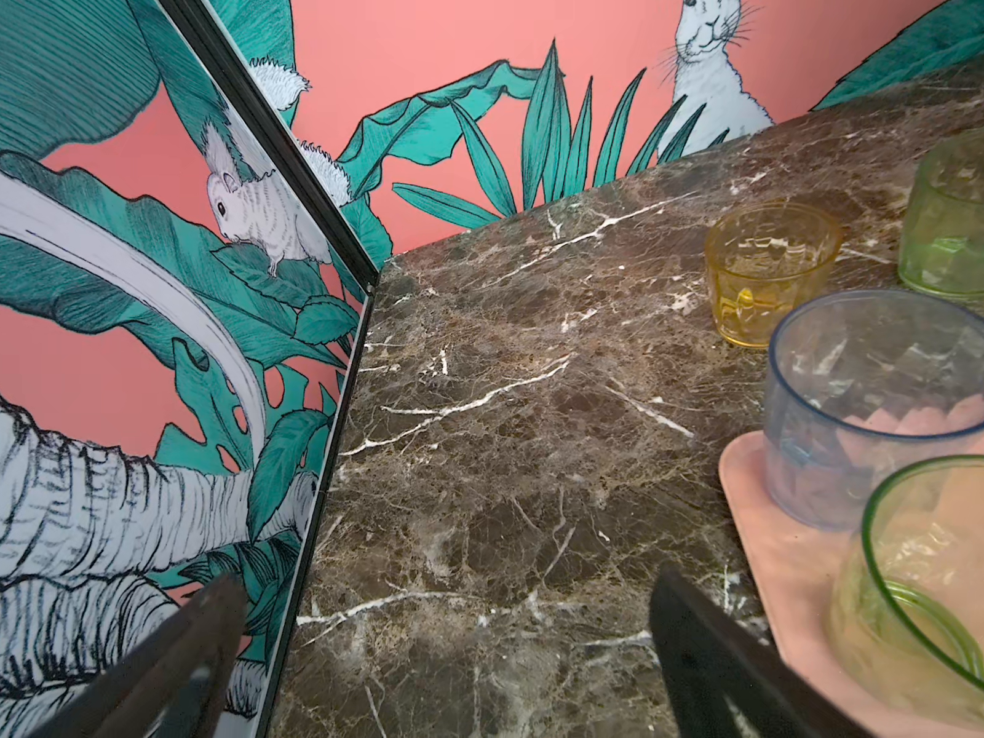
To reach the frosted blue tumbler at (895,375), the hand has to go right.
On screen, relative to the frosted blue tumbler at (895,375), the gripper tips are lower.
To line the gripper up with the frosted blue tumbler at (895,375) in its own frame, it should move 9.7 in right and 0.8 in down.
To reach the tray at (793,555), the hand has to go right.
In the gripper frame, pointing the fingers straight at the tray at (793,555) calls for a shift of 9.2 in right and 5.6 in down.
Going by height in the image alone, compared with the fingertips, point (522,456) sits higher.
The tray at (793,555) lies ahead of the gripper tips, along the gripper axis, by 4.9 in.
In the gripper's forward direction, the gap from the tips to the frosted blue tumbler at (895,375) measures 5.1 in.
